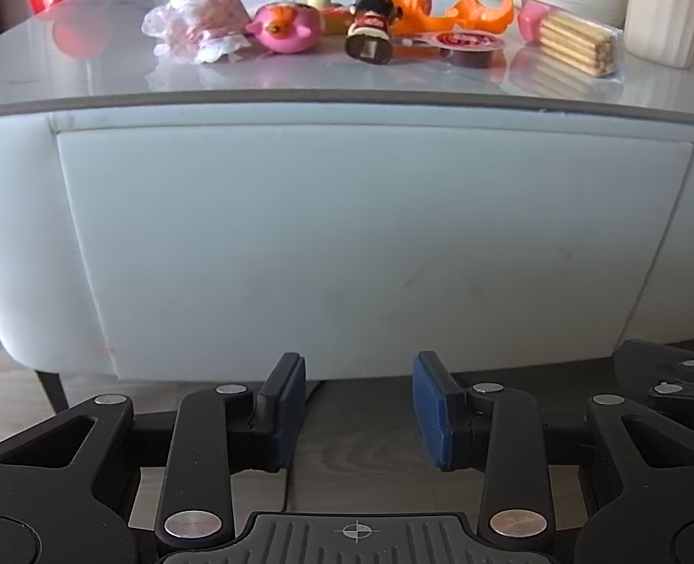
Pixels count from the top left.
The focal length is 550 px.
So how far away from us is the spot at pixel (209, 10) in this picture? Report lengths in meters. 0.295 m
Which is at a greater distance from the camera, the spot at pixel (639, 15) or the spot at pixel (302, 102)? The spot at pixel (639, 15)
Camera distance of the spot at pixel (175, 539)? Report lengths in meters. 0.063 m
